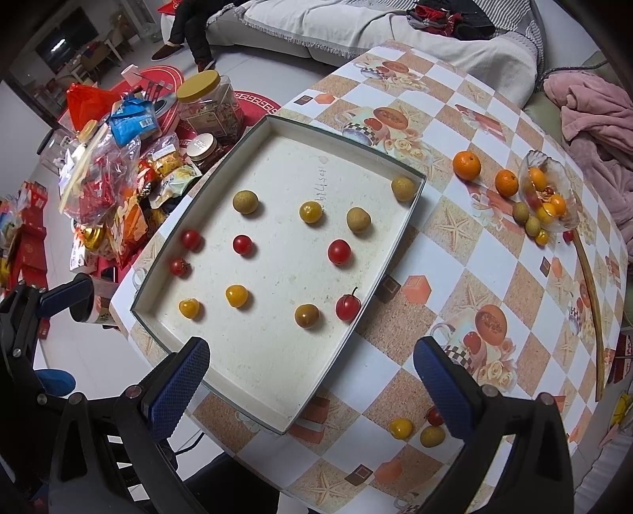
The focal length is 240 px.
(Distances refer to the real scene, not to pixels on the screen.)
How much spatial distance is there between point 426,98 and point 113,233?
675 millimetres

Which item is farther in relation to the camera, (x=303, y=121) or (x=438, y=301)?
(x=303, y=121)

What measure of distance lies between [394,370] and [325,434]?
9.6 centimetres

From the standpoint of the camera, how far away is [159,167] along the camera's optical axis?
43.9 cm

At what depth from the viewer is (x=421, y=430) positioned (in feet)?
0.640

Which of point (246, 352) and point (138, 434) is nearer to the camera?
point (138, 434)

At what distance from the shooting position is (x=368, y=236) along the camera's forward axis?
9.63 inches

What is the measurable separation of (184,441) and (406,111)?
1.302m

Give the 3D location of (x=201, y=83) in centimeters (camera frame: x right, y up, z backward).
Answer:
(-23.6, 40.6, -37.2)

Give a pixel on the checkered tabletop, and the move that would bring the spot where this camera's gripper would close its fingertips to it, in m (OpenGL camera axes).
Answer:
(510, 285), offset (0.238, 0.018, -0.089)

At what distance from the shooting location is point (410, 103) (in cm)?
29.0

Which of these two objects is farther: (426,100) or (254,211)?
(426,100)

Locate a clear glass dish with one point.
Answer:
[531,157]

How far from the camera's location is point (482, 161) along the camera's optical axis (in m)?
0.258

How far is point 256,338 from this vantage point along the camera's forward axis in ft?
0.753

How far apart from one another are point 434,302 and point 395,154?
18.7cm

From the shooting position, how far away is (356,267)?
238 millimetres

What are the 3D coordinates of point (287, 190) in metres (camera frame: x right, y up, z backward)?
(-0.026, 0.089, -0.263)

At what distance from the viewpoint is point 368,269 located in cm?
23.7
